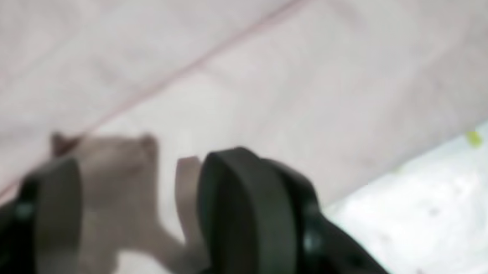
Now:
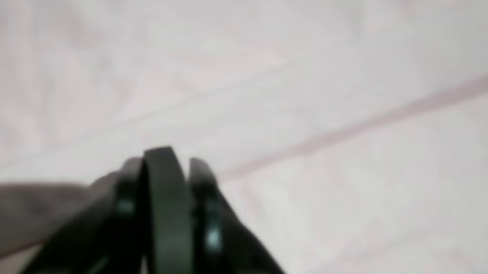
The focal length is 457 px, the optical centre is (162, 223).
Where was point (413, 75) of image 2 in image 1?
out of view
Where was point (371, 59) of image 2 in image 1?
out of view
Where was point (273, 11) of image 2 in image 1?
out of view
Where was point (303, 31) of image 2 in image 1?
out of view
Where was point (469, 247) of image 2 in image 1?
out of view
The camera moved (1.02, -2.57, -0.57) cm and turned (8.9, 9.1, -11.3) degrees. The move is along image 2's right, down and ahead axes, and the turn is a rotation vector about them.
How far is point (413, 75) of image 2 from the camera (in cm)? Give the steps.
Same point in image 1: out of view, so can't triangulate
Estimated depth ≈ 16.1 cm
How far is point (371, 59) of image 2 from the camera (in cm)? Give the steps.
Same point in image 1: out of view, so can't triangulate
Estimated depth ≈ 16.3 cm
